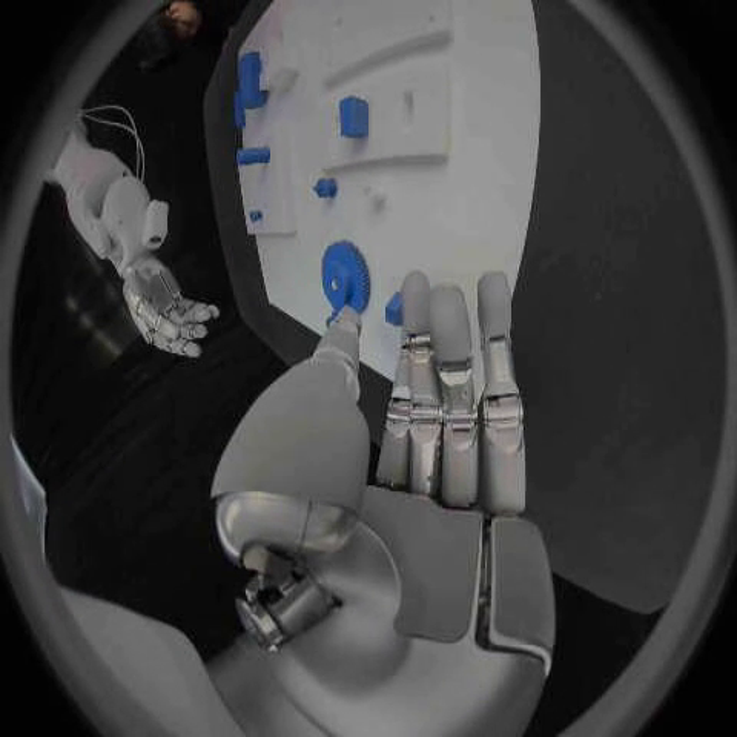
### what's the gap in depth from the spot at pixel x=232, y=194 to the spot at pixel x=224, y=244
The spot at pixel x=224, y=244 is farther by 125 mm.

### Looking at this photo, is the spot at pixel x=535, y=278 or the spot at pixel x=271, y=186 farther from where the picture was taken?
Probably the spot at pixel x=271, y=186.

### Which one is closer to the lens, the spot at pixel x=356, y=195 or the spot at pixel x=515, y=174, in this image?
the spot at pixel x=515, y=174

